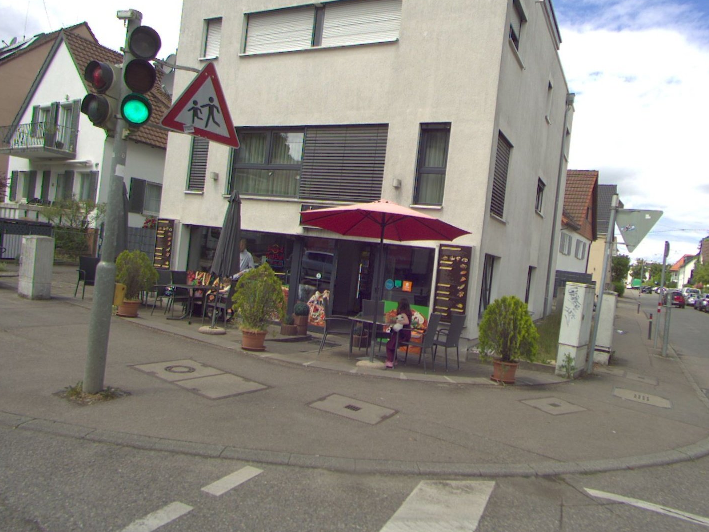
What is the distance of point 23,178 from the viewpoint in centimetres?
2403

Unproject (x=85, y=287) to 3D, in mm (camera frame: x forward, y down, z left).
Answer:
(13424, 542, 6936)

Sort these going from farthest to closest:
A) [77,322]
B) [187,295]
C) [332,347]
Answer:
[187,295] > [332,347] > [77,322]

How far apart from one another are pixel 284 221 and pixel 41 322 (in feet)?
17.1

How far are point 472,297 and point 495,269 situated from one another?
1932mm

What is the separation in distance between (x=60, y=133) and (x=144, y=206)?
4894 mm

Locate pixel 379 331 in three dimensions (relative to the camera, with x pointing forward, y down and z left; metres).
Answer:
(9.20, 1.18, -0.49)

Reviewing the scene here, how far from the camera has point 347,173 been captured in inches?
432

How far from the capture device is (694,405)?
22.9 ft

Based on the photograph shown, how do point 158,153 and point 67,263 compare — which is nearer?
point 67,263

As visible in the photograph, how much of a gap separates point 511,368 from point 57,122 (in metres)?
22.2

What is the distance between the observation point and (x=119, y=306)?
186 inches

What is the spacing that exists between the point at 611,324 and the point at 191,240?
10471 mm

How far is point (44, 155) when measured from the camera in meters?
21.0

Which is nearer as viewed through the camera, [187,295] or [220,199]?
[187,295]

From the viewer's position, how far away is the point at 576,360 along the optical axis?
7611 mm

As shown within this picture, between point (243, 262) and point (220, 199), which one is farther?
point (220, 199)

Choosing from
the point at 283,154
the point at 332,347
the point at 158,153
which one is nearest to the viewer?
the point at 332,347

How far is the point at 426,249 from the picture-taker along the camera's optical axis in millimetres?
10158

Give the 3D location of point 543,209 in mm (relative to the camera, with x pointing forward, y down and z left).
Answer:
(14967, -1686, -5919)

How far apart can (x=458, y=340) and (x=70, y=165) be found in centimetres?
1904

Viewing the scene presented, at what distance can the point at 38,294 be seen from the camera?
9907 millimetres

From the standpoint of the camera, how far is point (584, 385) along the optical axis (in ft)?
24.0
